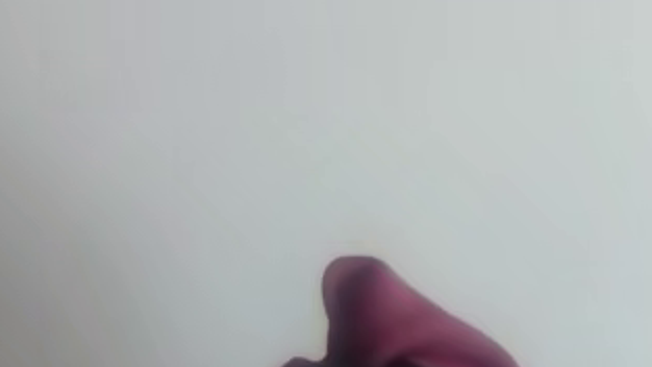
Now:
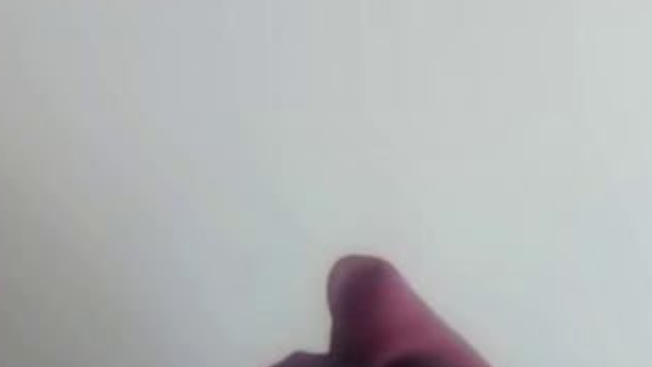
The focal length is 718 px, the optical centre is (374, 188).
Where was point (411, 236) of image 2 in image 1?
[449, 280]
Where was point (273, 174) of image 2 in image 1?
[306, 214]
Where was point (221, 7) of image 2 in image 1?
[251, 40]
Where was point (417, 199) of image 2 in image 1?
[456, 241]
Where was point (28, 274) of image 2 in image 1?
[49, 310]
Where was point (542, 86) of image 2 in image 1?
[586, 126]
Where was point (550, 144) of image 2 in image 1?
[594, 186]
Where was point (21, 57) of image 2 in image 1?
[41, 88]
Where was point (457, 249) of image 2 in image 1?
[497, 293]
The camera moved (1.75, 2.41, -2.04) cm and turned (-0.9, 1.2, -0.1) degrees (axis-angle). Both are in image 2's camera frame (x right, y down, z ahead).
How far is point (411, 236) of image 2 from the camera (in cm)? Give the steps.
Same point in image 1: (449, 280)
Lens distortion: small
Corrected for the turn = (449, 280) rotated by (0.9, -1.2, 0.1) degrees = (434, 269)
Shift in y = 269 − 236 = 33 px
Pixels from centre = 269 − 188 = 81 px
Depth = (focal length × move down − pixels from centre × move ahead) / shift = (718 × 2.41 − 81 × (-2.04)) / 33 = (1730.38 − (-165.24)) / 33 = 1895.62 / 33 = 57.4 cm
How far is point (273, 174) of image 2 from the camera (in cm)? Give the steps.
Same point in image 1: (306, 214)
Lens distortion: small
Corrected for the turn = (306, 214) rotated by (0.9, -1.2, 0.1) degrees = (291, 203)
Shift in y = 203 − 174 = 29 px
Pixels from centre = 203 − 188 = 15 px
Depth = (focal length × move down − pixels from centre × move ahead) / shift = (718 × 2.41 − 15 × (-2.04)) / 29 = (1730.38 − (-30.6)) / 29 = 1760.98 / 29 = 60.7 cm
